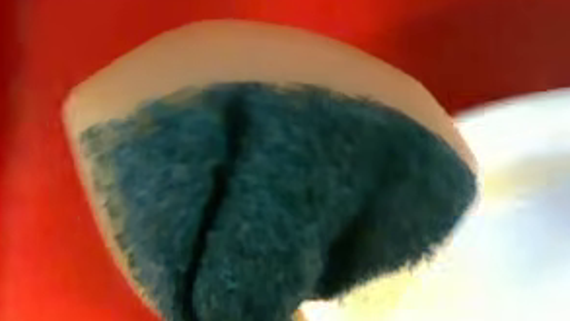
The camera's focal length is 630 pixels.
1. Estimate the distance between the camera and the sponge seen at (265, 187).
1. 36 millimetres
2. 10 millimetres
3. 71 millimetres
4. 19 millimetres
3
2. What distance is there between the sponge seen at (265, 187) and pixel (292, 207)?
4 millimetres
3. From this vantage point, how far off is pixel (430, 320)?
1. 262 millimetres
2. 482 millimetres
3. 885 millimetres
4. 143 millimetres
4
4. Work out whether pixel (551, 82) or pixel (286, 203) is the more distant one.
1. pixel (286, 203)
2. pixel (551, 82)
2
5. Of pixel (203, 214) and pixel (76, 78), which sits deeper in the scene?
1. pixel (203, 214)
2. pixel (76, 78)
2
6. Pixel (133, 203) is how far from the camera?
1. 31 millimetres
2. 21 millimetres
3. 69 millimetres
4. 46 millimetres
3
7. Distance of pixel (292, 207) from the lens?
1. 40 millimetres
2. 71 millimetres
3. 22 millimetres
2
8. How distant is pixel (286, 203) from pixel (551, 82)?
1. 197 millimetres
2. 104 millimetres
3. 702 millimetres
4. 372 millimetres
2
